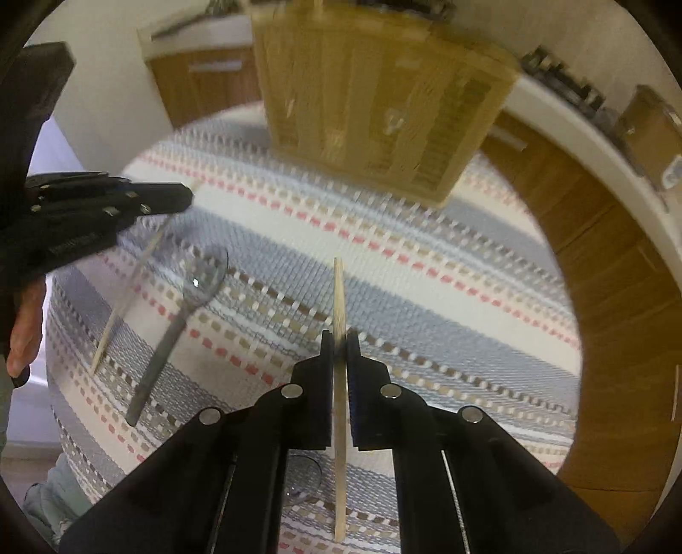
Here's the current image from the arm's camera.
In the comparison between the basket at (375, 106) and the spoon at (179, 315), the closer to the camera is the basket.
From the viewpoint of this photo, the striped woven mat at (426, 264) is 203 millimetres away.
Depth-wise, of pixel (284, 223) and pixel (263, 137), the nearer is pixel (284, 223).
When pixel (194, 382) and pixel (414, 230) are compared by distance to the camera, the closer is pixel (194, 382).
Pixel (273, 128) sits 195 millimetres from the camera.
